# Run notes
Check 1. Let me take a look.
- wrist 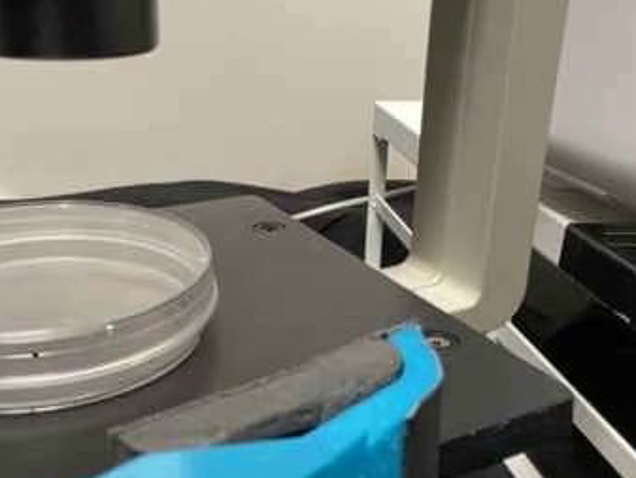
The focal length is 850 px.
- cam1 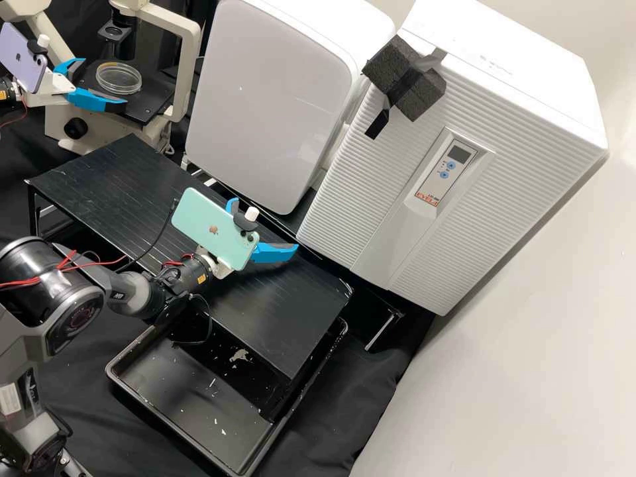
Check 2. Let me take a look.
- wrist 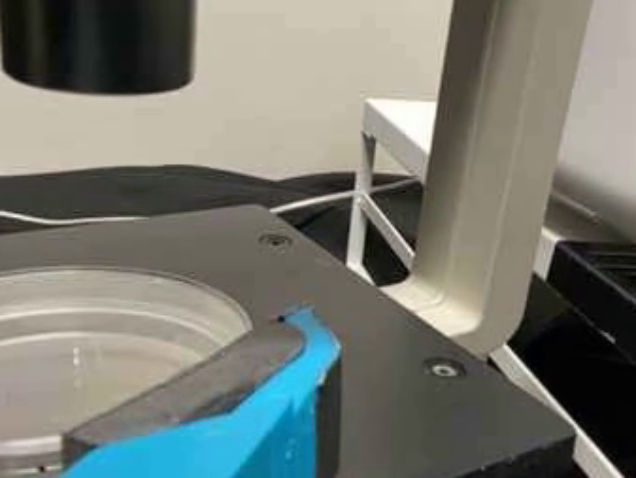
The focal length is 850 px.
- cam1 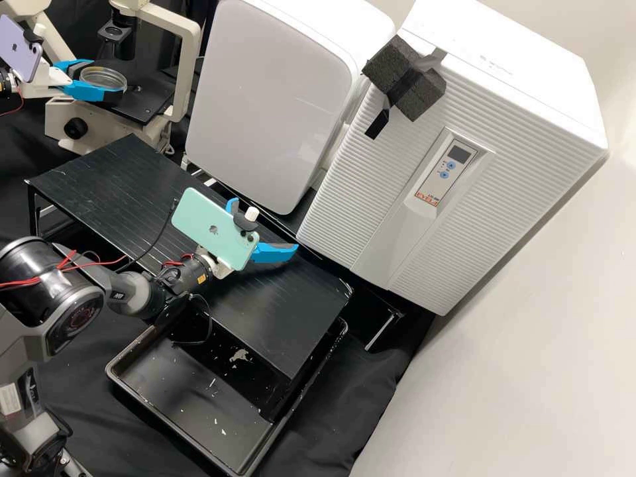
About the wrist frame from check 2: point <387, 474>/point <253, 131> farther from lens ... point <253, 131>
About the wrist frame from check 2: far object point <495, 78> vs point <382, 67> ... point <382, 67>
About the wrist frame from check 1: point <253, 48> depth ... 41.0 inches
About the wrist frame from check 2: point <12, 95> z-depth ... 39.4 inches
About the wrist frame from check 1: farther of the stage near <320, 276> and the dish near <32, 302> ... the stage
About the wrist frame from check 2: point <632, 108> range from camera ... 16.0 inches
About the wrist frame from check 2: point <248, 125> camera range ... 42.7 inches
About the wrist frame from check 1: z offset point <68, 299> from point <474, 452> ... 1.8 inches
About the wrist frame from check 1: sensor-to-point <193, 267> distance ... 10.1 inches
